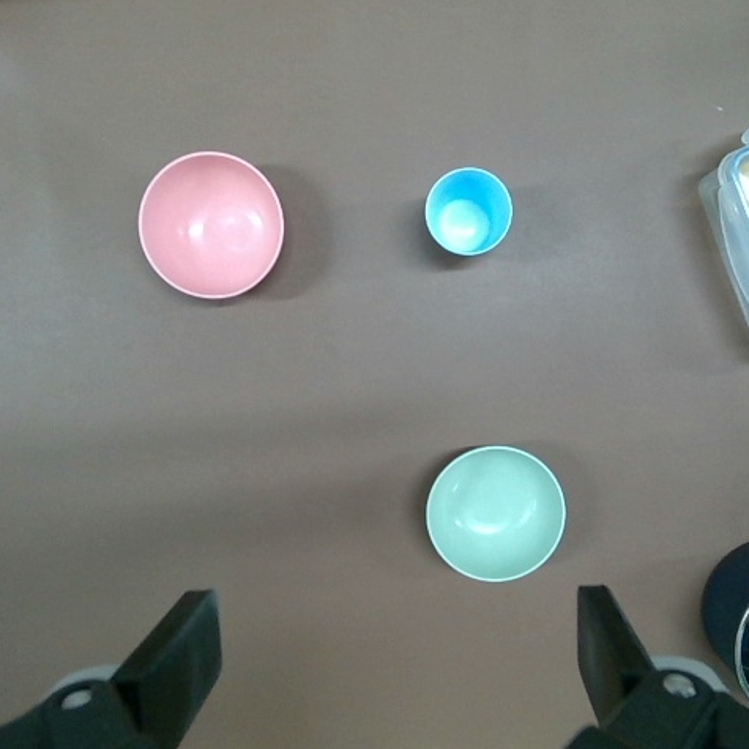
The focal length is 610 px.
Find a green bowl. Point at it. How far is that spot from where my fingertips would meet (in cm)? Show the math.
Where the fingertips would meet: at (400, 595), depth ≈ 16.4 cm
Green bowl: at (497, 505), depth ≈ 62.8 cm
Ahead = object depth − fingertip depth = 62.8 − 16.4 = 46.4 cm
Right of the fingertips ≈ 6.9 cm
Down from the fingertips ≈ 7.6 cm
Distance = √(ahead² + right² + down²) = √(46.4² + 6.9² + 7.6²) = 47.5 cm
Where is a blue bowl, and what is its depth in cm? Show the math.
Position in the image: (470, 208)
Edge pixels: (469, 167), (469, 254)
Size in pixels = 254 − 167 = 87 px
Actual size ≈ 8.4 cm
Depth = focal length × actual size ÷ size in pixels = 610 × 8.4 ÷ 87 = 58.9 cm
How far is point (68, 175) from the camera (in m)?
0.601
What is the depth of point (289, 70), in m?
0.593
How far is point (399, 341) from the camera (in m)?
0.618
